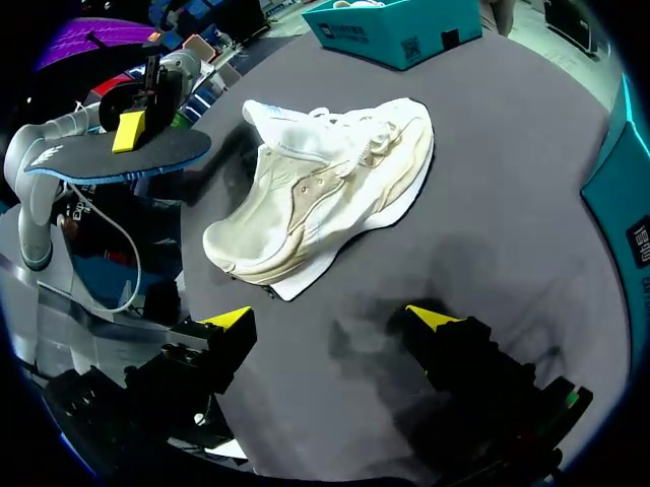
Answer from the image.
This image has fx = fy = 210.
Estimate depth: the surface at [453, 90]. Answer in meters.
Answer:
0.241 m
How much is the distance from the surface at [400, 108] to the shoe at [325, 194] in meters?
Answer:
0.135 m
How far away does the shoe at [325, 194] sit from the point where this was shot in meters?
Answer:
0.167 m
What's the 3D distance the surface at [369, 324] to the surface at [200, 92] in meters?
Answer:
5.873 m
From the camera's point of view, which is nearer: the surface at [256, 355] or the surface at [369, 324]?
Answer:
The surface at [369, 324]
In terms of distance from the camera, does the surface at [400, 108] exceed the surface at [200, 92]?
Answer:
No
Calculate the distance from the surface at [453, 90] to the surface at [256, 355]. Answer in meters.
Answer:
0.491 m
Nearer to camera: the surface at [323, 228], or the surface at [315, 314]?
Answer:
The surface at [323, 228]
